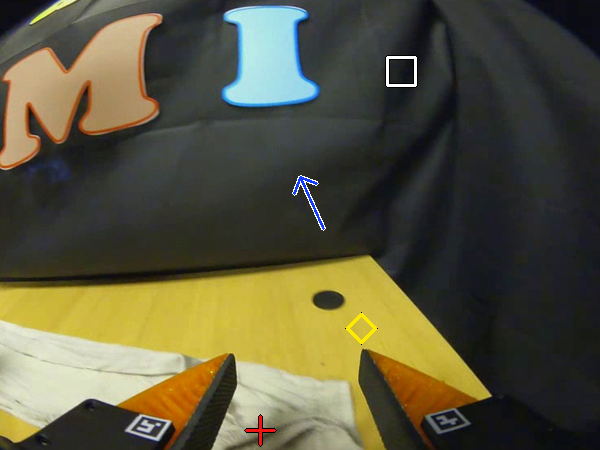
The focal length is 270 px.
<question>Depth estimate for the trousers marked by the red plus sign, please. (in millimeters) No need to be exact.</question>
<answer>176 millimeters</answer>
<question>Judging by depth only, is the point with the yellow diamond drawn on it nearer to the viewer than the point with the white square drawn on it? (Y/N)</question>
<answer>Y</answer>
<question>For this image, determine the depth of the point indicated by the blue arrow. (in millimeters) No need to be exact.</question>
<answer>462 millimeters</answer>
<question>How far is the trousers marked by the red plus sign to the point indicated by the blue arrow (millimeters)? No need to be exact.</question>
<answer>430 millimeters</answer>
